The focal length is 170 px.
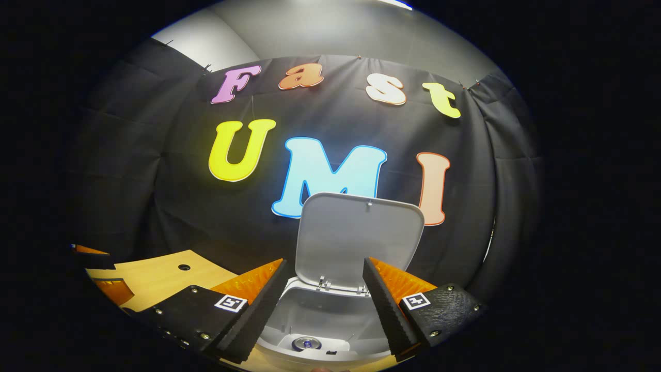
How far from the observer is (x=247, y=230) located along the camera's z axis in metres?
0.540

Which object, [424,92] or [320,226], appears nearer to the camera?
[320,226]

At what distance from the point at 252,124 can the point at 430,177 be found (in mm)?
741

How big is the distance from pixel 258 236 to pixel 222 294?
1.698 ft

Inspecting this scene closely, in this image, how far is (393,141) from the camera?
0.539m

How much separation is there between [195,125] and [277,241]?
831mm

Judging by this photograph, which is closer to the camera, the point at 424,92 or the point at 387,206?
the point at 387,206

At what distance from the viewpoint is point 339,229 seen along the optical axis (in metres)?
0.241

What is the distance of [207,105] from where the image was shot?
2.074ft

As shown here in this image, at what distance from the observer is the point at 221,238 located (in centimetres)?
54.7

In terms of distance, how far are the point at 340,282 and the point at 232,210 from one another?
0.496m

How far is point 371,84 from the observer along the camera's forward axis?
1.898 ft

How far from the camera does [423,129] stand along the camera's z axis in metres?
0.537

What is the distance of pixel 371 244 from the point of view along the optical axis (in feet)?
0.790

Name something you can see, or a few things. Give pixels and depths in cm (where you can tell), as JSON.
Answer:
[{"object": "upright lid", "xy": [356, 235], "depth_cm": 24.1}, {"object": "pop can", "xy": [305, 343]}, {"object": "bin", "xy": [288, 320]}]

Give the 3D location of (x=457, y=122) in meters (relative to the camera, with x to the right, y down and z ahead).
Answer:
(0.602, -0.357, 0.530)

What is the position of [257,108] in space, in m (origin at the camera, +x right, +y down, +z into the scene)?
(-0.315, -0.413, 0.603)

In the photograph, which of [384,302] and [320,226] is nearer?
[384,302]
